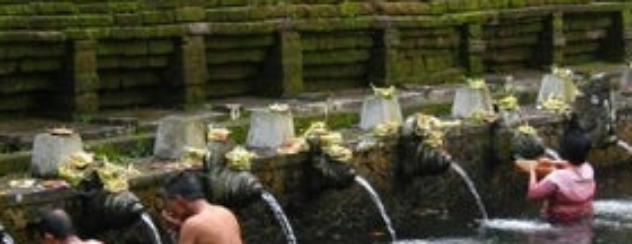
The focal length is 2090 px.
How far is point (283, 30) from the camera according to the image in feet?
61.7

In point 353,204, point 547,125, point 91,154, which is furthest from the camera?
point 547,125

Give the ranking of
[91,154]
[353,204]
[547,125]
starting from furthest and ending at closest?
[547,125], [353,204], [91,154]

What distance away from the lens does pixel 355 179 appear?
52.9 feet

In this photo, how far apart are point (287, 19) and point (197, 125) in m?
4.14

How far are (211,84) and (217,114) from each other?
1.11 meters

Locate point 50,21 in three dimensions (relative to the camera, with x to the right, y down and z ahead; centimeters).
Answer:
(-204, -77, 1607)

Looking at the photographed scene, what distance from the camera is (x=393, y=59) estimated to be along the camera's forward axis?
816 inches

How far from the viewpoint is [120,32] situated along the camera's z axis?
16.7 m

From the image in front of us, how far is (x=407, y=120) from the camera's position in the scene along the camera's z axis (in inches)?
688

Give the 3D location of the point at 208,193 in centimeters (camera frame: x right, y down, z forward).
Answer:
(-74, 49, 1448)

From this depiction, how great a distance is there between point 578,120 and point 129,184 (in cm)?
744

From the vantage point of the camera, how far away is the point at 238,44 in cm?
1849

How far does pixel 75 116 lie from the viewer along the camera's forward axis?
16.3m

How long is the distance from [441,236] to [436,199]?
1.01 metres

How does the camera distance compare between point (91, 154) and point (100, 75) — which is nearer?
point (91, 154)

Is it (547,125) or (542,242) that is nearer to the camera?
(542,242)

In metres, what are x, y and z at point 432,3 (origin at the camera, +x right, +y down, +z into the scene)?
(1.20, -1.23, 21.58)

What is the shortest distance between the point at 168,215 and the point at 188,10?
14.6 feet

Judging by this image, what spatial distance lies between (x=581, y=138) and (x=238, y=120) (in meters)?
2.98

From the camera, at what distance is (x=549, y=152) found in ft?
62.0

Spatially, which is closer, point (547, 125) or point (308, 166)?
point (308, 166)

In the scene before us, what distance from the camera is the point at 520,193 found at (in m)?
19.3
